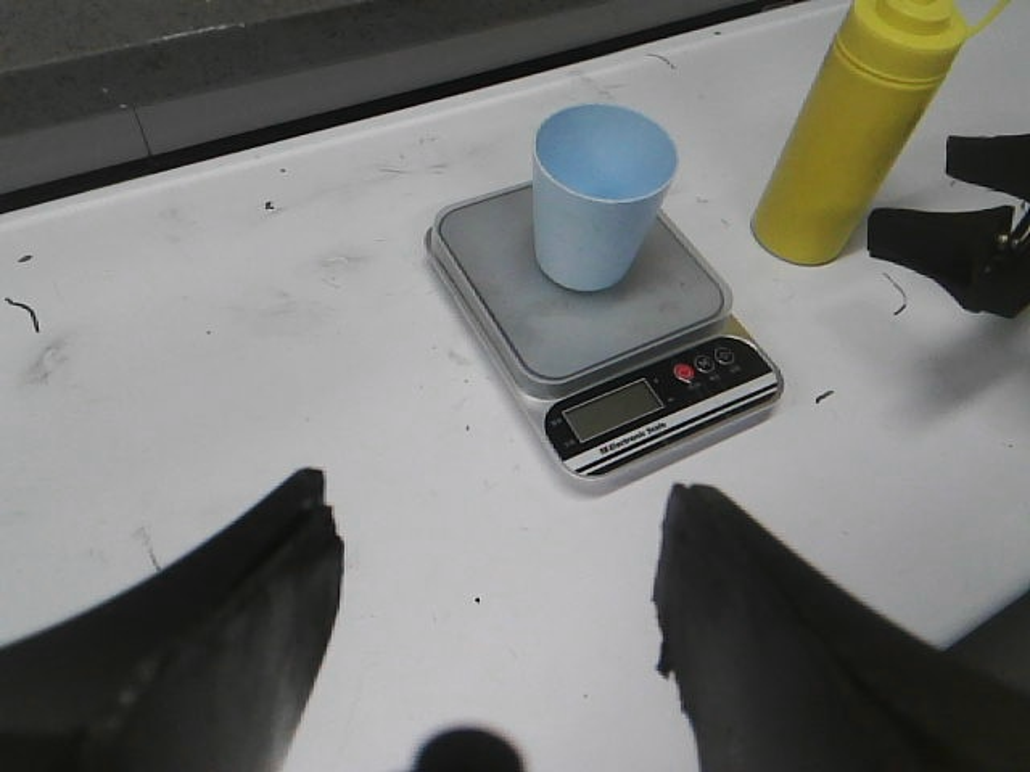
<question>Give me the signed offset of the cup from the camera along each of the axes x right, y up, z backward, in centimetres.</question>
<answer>(4.8, 10.8, -44.3)</answer>
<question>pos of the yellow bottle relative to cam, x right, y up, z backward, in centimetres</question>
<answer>(19.4, 15.4, -41.1)</answer>
